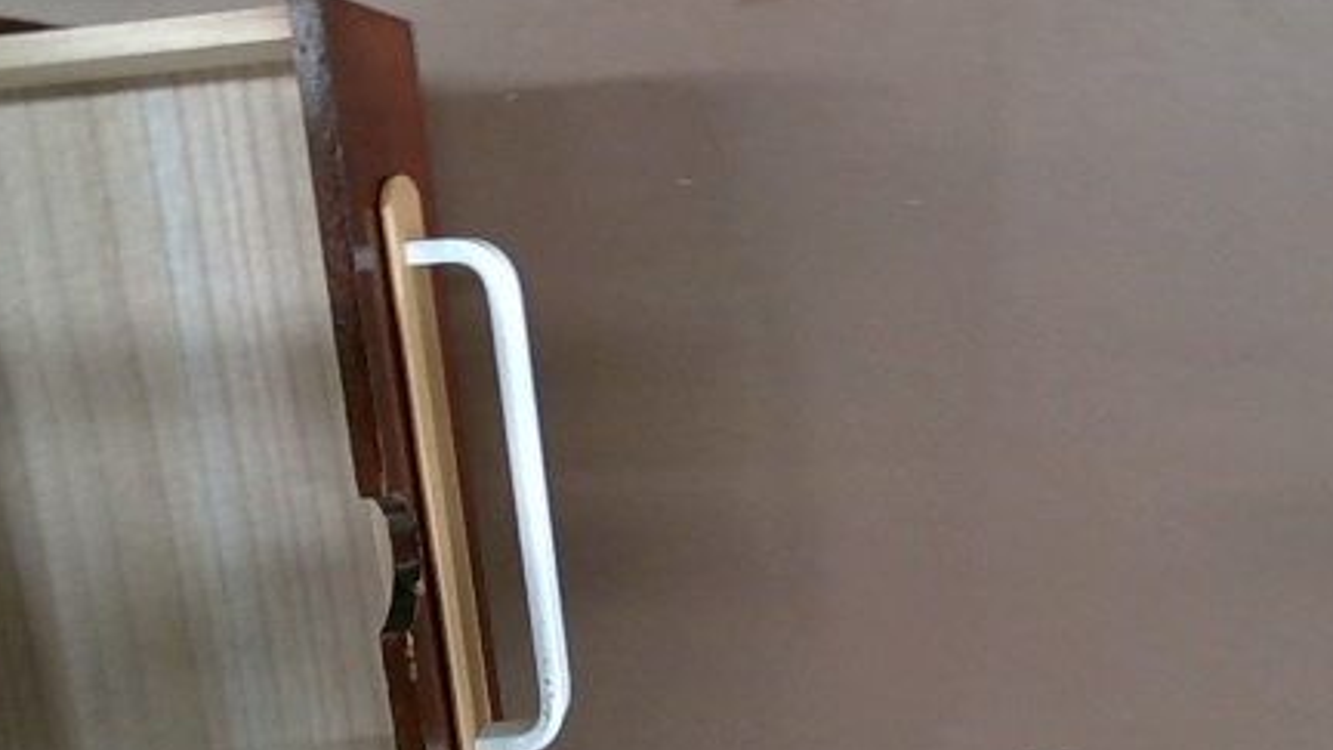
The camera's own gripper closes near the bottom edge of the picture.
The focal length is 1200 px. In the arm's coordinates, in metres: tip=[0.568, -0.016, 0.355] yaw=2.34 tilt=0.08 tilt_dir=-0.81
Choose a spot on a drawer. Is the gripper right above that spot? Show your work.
Drawer: pixel (128, 510)
Going straight down, the gripper lands at: (785, 328)
Error right in the image ≈ -0.208 m
Error up in the image ≈ -0.038 m
Image right, in the arm's axes = (cos(yaw), sin(yaw)) = (cos(2.34), sin(2.34)) = (-0.696, 0.718)
Image up, in the arm's axes = (-sin(yaw), cos(yaw)) = (-0.718, -0.696)
Move = error right · image right + error up · image up = -0.208 · (-0.696, 0.718) + (-0.038) · (-0.718, -0.696) = (0.172, -0.123) m
New position = tip + move = (0.568, -0.016) + (0.172, -0.123) = (0.740, -0.139) m
Length of the move = √(0.172² + (-0.123)²) = 0.211 m
Lined up (within 0.02 m)? 0.211 ≥ 0.02, so no
